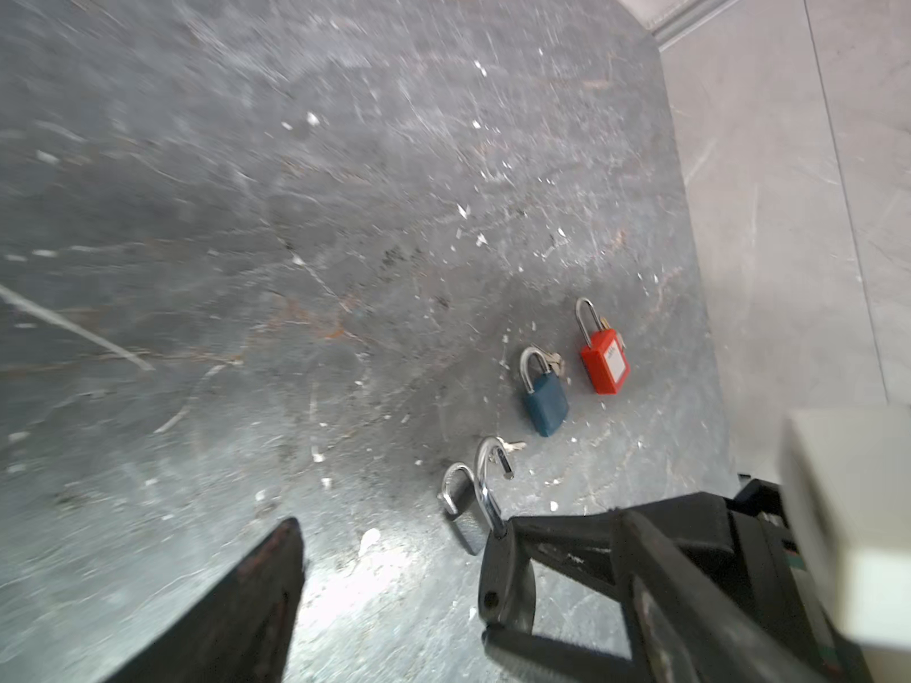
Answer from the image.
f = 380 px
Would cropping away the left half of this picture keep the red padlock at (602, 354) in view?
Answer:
yes
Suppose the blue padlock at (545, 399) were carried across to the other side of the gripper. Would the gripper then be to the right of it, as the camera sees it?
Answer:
yes
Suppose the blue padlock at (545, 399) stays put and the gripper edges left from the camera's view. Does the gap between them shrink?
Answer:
no
